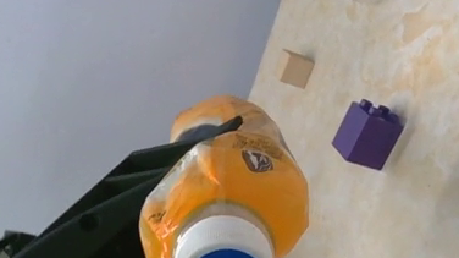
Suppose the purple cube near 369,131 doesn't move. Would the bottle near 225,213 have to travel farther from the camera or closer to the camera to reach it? farther
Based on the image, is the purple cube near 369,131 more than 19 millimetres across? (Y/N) Y.
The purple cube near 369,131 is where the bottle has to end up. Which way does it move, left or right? right
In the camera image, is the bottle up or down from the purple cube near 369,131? down
